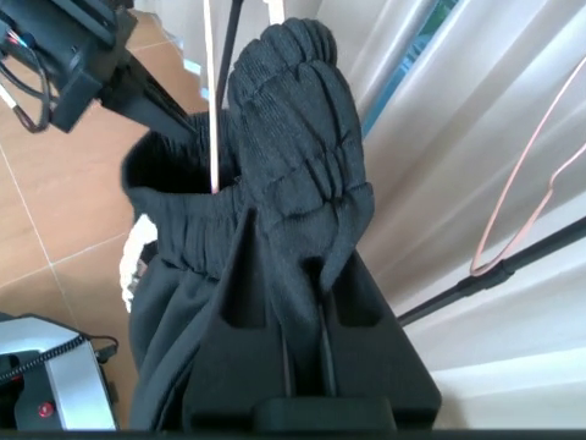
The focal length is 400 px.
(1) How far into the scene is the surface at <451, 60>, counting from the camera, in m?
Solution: Looks like 0.72m.
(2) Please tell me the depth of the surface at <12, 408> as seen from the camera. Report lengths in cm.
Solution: It's 77cm away.
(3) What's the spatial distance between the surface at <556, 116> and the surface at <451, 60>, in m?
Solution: I'd say 0.19m.
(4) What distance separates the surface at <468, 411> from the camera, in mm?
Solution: The camera is 1202mm from the surface at <468, 411>.
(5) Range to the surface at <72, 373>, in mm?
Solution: That's 816mm.
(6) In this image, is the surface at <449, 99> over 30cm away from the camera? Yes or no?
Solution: Yes.
